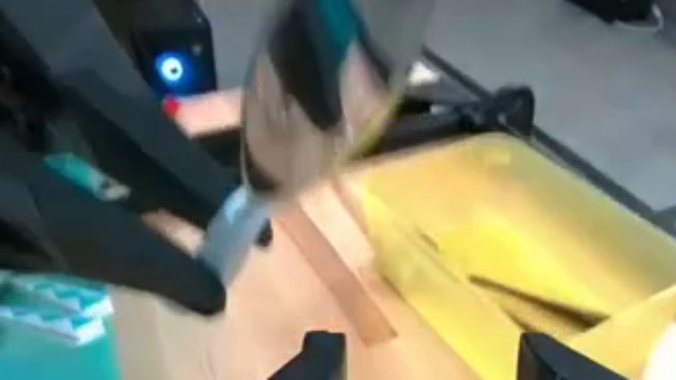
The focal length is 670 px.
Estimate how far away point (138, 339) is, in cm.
40.9
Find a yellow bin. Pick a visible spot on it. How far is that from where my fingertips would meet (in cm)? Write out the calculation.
Where the fingertips would meet: pixel (449, 367), depth ≈ 10.9 cm
Yellow bin: pixel (514, 255), depth ≈ 48.1 cm
Ahead = object depth − fingertip depth = 48.1 − 10.9 = 37.2 cm
Right of the fingertips ≈ 8.3 cm
Down from the fingertips ≈ -1.7 cm
Distance = √(ahead² + right² + down²) = √(37.2² + 8.3² + (-1.7)²) = 38.2 cm
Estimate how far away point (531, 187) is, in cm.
47.6
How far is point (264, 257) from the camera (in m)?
0.476
